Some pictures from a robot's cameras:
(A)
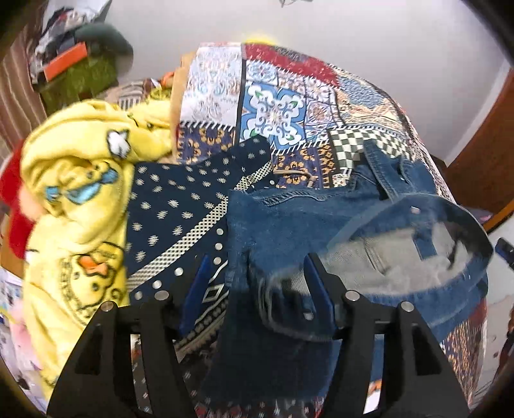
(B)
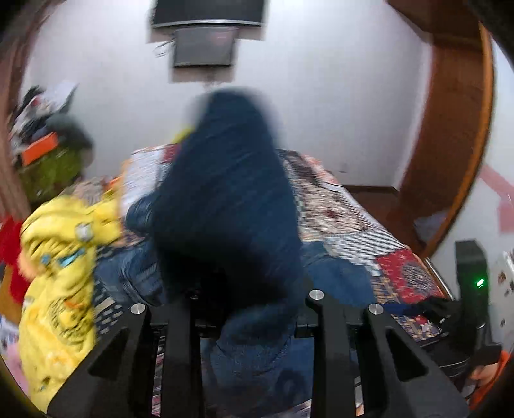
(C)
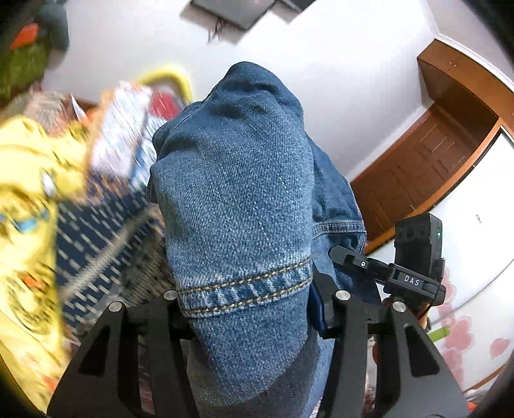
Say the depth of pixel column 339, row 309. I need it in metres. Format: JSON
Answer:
{"value_m": 0.076}
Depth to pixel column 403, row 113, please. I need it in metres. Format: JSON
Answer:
{"value_m": 1.501}
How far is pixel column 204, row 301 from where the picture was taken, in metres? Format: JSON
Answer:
{"value_m": 0.067}
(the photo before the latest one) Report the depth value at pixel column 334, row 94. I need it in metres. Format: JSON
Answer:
{"value_m": 1.212}
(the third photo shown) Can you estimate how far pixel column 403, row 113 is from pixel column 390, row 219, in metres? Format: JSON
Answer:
{"value_m": 1.160}
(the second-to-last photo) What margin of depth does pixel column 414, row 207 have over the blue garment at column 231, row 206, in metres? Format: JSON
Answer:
{"value_m": 1.492}
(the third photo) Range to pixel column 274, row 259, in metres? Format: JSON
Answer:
{"value_m": 0.073}
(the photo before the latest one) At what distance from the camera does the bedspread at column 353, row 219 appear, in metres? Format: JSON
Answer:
{"value_m": 0.552}
